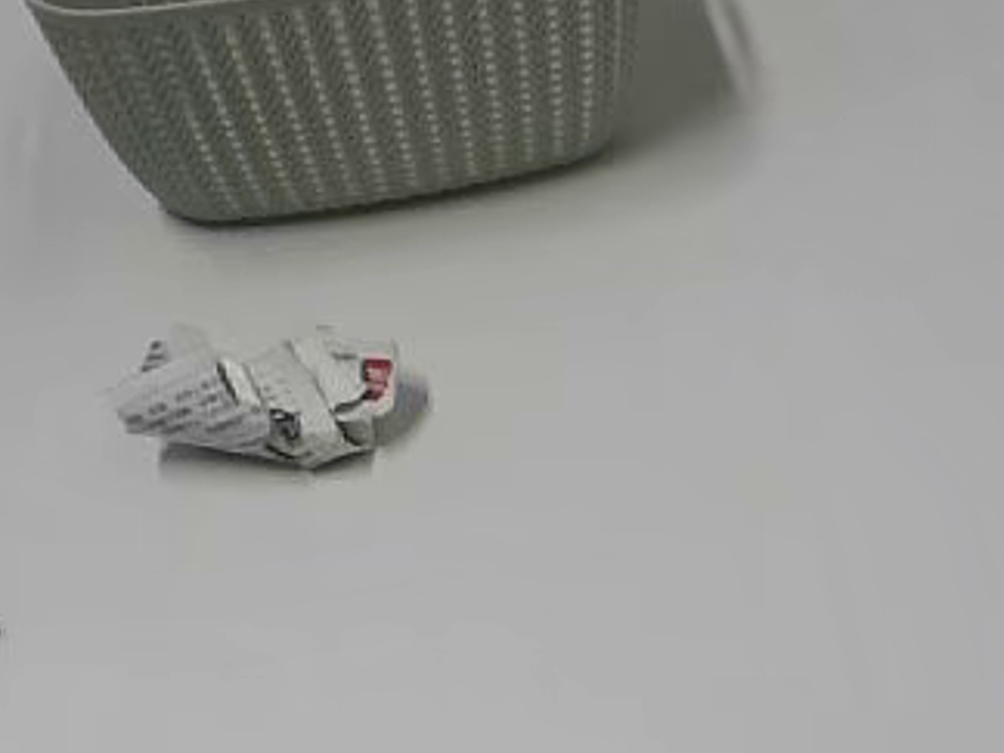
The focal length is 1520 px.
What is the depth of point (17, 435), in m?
0.461
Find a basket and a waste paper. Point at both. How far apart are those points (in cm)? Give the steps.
Basket: pixel (333, 57), depth ≈ 45.5 cm
Waste paper: pixel (264, 398), depth ≈ 43.5 cm
Gap across the image ≈ 10.5 cm
Depth gap = 45.5 - 43.5 = 2.0 cm
Straight-line distance = √(gap across the image² + depth gap²) = √(10.5² + 2.0²) = 10.7 cm
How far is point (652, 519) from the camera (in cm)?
42.1
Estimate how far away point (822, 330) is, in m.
0.460
